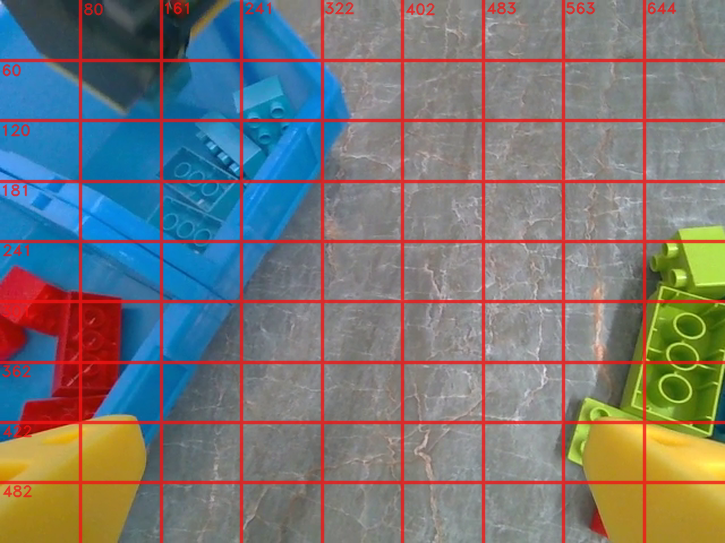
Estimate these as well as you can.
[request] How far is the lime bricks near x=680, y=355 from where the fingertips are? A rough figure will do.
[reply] 192 mm.
